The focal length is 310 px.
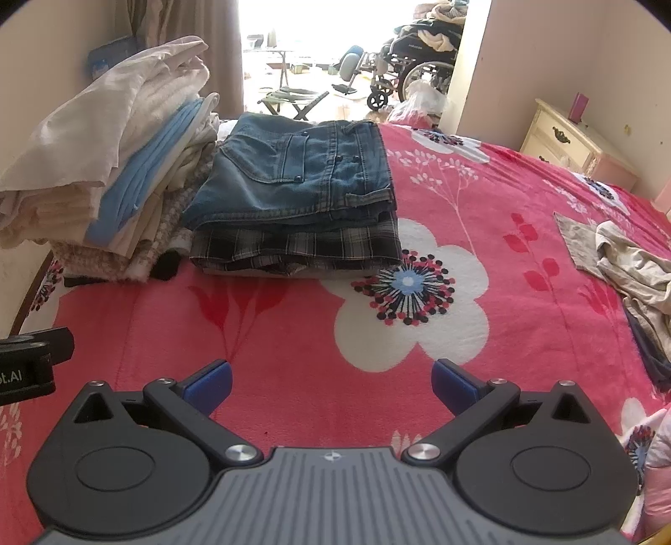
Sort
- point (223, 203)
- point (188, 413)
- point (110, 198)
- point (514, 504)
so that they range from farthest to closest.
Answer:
point (223, 203), point (110, 198), point (188, 413), point (514, 504)

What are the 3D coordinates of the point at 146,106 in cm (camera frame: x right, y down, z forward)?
(-20.2, -19.8, 25.3)

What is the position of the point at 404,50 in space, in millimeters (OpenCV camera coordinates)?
(438, -1466, 1486)

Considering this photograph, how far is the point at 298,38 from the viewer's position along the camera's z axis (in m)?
1.750

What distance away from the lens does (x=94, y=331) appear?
1.001 ft

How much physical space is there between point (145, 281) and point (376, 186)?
0.300m

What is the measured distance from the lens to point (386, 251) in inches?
13.70

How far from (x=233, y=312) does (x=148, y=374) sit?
0.397ft

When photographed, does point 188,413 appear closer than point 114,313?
Yes

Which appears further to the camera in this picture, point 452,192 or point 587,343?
point 452,192

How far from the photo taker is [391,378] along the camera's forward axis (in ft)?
1.014

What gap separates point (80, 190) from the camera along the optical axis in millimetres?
205

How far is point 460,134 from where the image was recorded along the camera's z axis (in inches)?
58.21

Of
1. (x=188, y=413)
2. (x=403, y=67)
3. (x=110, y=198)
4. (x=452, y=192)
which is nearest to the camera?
(x=188, y=413)

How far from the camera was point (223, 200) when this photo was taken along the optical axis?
1.056ft

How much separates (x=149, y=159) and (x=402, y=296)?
0.343 m

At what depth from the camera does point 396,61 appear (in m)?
1.584

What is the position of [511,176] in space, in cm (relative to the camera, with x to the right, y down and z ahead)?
(41.1, -25.8, 60.6)

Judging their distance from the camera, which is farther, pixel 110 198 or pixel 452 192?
pixel 452 192

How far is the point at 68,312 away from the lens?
314 mm

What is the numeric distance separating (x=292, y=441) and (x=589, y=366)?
411 millimetres

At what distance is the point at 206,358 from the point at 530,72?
181.6 centimetres

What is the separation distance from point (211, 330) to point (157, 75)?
0.315 meters
